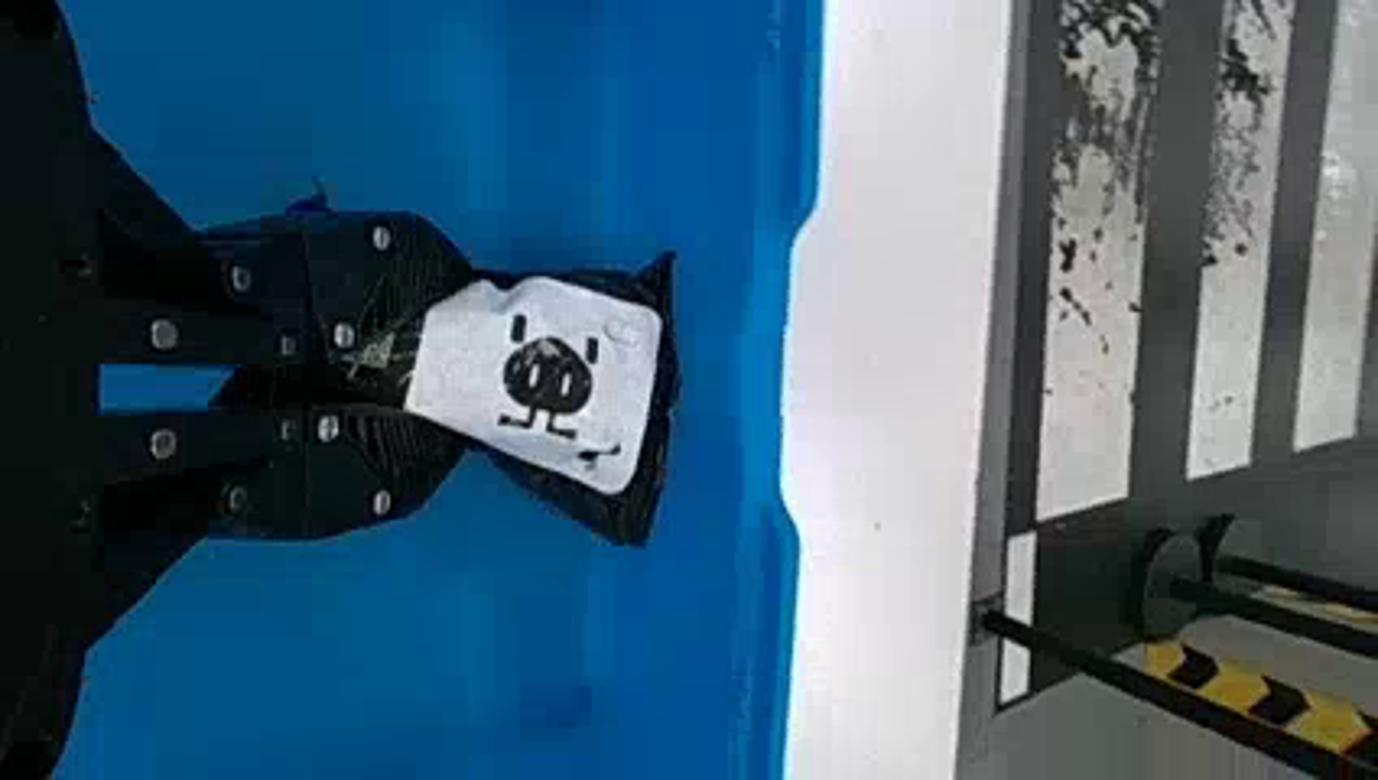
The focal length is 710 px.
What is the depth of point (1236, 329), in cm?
211.9
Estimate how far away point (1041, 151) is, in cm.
155.0
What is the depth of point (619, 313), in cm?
19.0
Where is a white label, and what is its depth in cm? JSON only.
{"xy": [534, 378], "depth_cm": 17.8}
